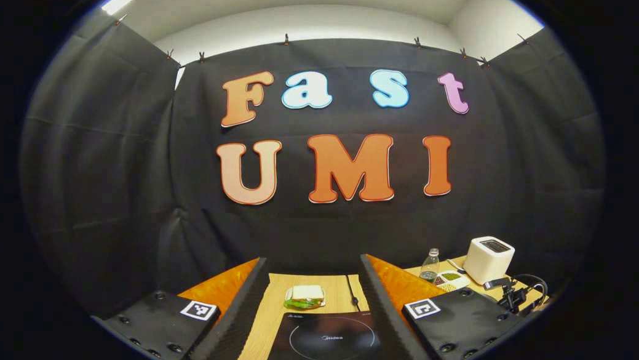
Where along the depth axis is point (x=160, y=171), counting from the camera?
~67.1 cm
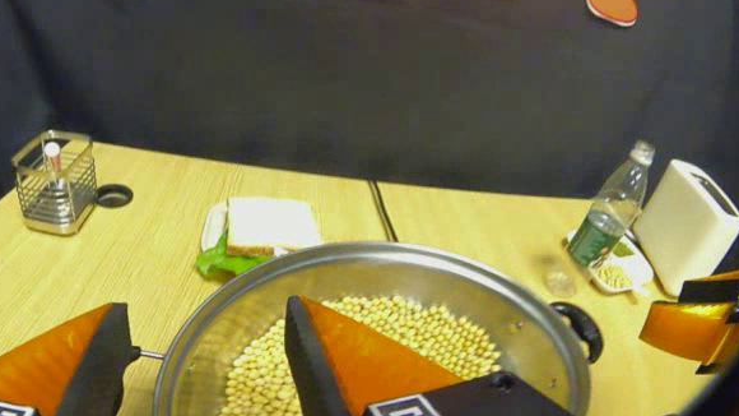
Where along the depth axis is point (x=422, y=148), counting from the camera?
~67.9 cm
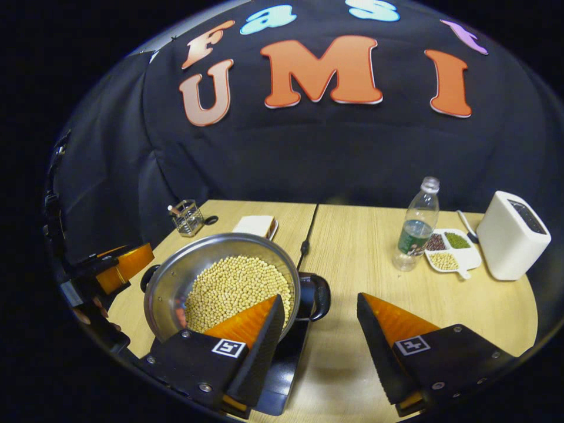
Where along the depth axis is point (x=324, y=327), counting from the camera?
~20.6 cm
